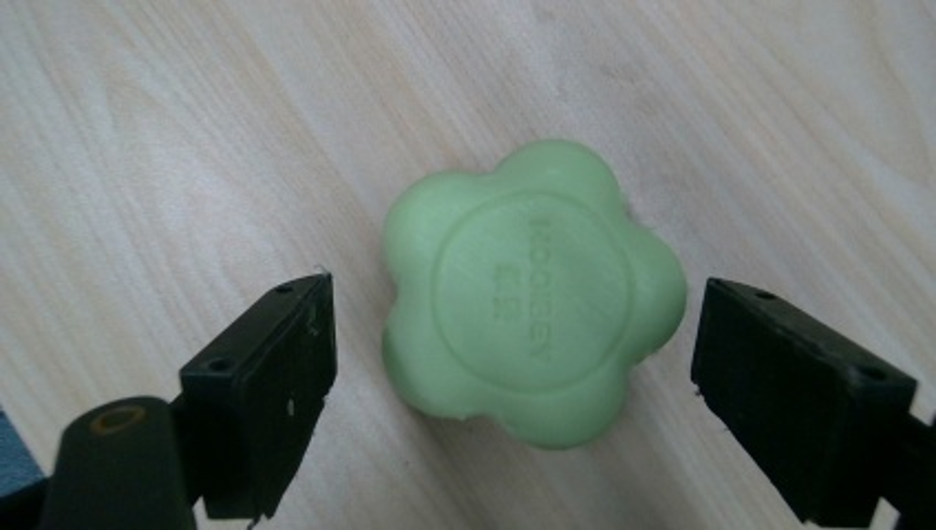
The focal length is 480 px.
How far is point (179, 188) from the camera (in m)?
0.128
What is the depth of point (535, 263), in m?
0.093
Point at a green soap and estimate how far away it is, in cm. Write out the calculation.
Pixel: (541, 285)
Endpoints: (535, 144), (535, 444)
Apparent span = 444 - 144 = 300 px
Physical span ≈ 6.1 cm
Distance = focal length × physical span / apparent span = 480 × 6.1 / 300 = 9.8 cm
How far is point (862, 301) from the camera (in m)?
0.128
